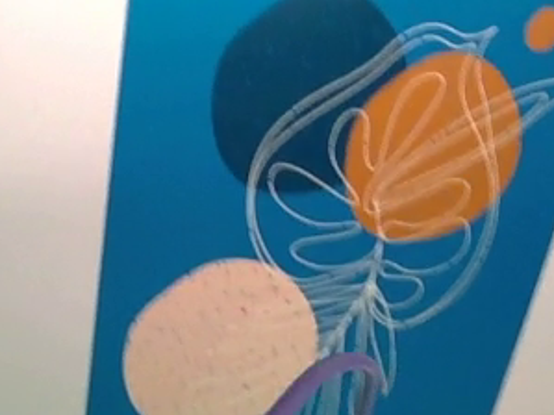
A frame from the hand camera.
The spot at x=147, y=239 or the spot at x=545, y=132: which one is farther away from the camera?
the spot at x=545, y=132
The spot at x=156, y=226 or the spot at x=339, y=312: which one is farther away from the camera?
the spot at x=339, y=312
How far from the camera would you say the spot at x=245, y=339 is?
616 mm
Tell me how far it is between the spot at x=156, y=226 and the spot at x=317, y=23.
190 mm
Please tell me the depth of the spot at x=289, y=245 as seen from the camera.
599 mm
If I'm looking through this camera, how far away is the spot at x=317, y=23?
539 mm
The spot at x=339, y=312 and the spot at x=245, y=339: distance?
87 mm
